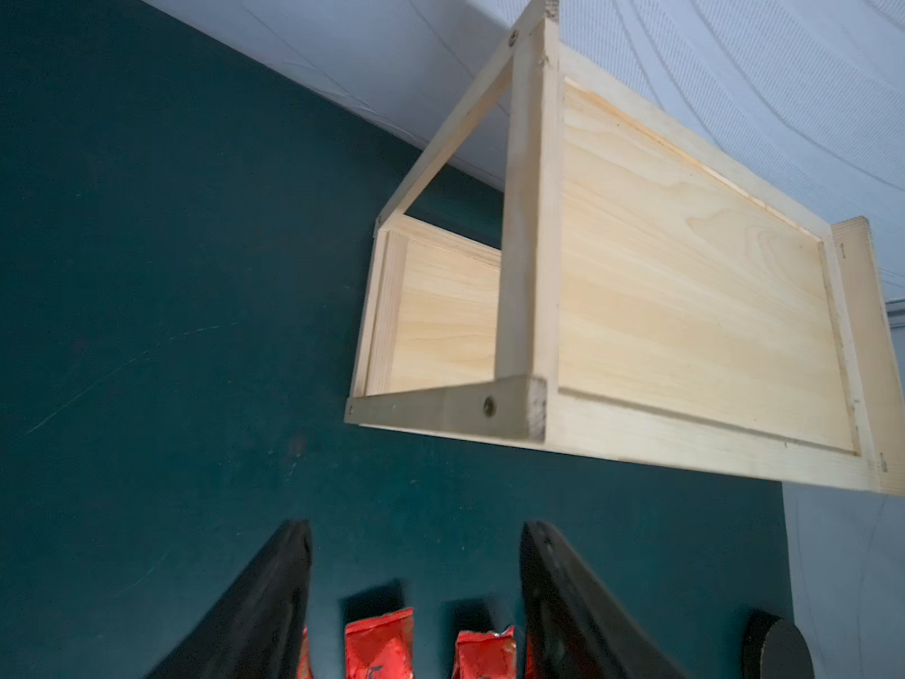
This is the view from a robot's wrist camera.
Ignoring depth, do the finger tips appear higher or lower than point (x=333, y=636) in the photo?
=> higher
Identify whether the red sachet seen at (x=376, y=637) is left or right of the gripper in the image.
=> left
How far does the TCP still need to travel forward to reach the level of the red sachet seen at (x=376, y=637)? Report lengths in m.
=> 0.095
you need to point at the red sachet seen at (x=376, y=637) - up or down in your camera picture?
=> down
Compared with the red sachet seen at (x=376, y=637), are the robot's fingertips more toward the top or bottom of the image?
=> top
